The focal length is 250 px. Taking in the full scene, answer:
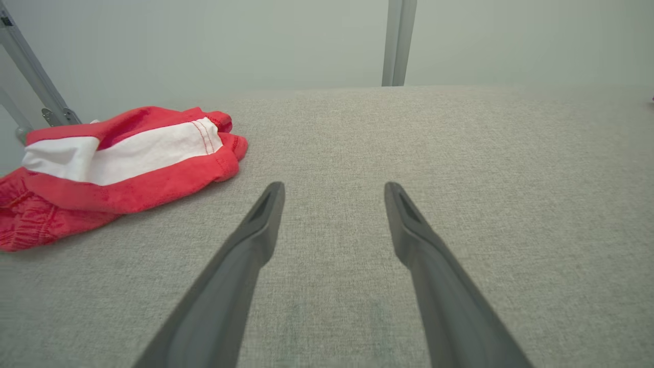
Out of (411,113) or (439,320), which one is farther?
(411,113)

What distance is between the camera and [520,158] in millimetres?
241

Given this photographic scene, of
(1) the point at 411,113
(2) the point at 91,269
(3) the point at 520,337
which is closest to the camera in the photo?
(3) the point at 520,337

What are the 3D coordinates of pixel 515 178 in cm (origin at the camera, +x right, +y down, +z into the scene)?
(16.8, 0.3, 22.1)

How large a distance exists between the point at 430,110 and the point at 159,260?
33.1 centimetres

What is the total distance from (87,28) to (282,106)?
674 mm

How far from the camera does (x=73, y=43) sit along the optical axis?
62.5cm

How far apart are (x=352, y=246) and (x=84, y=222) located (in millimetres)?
211

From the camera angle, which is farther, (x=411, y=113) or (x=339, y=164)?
(x=411, y=113)

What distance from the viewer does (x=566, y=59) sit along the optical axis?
0.69 meters

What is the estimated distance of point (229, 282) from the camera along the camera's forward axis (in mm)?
64

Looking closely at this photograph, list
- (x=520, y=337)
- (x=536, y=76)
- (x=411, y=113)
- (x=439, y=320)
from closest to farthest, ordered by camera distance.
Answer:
1. (x=439, y=320)
2. (x=520, y=337)
3. (x=411, y=113)
4. (x=536, y=76)

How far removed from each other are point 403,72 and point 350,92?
16.04 inches

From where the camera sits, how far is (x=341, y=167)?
0.24 m

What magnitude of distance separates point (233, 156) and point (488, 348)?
22.9 cm

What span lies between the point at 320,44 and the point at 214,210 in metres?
0.59

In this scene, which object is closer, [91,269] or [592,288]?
[592,288]

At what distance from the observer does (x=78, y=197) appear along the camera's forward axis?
0.579ft

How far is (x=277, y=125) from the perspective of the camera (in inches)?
12.18

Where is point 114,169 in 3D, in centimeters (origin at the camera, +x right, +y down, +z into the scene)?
(-17.5, -0.5, 19.8)

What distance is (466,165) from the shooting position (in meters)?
0.24

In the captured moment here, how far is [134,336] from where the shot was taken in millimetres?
143

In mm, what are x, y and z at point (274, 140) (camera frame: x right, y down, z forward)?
(-61, -39, 282)
